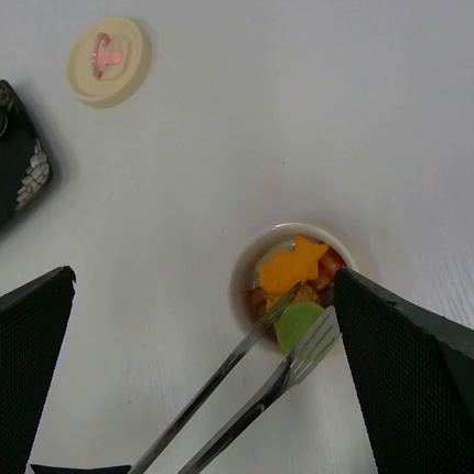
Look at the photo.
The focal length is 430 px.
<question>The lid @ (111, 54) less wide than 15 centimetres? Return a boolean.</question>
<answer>true</answer>
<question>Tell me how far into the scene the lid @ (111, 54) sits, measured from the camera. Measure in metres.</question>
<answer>The lid @ (111, 54) sits about 0.519 metres away.</answer>
